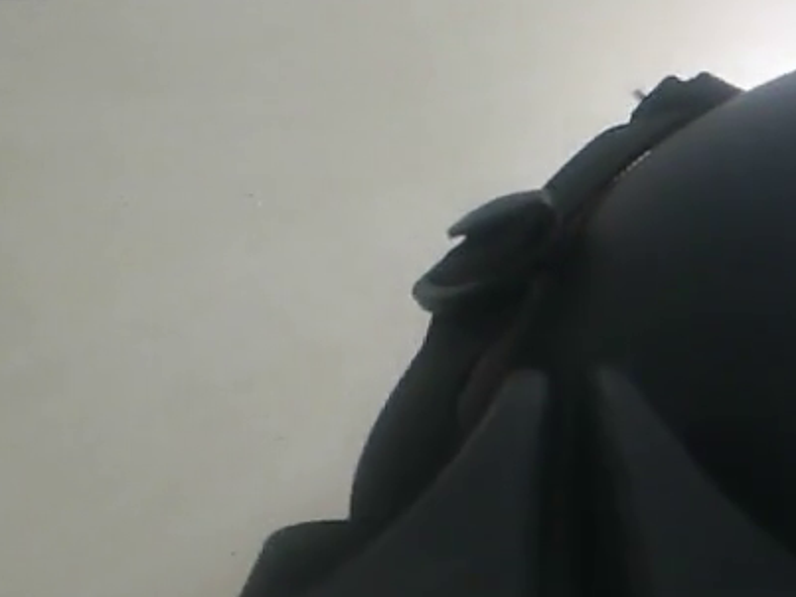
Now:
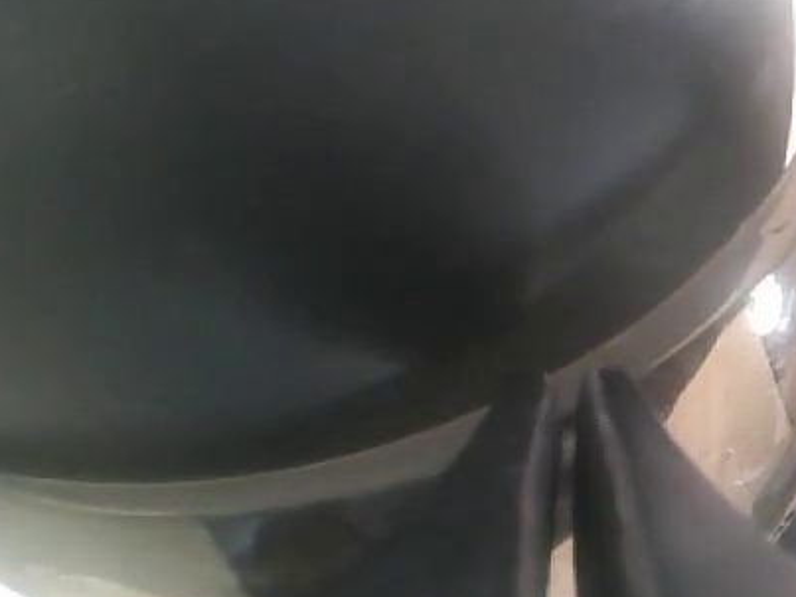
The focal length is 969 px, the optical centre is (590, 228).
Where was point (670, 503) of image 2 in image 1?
on the gripper
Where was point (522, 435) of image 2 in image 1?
on the gripper
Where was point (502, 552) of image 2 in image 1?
on the gripper
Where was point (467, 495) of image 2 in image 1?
on the gripper
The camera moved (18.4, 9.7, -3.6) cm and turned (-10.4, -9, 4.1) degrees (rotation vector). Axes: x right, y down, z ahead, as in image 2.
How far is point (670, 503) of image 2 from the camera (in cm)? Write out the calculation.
Same point in image 1: it moves with the camera, so can't triangulate
Depth ~ 8.6 cm
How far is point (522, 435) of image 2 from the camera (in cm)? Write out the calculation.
Same point in image 1: it moves with the camera, so can't triangulate
Depth ~ 9.7 cm
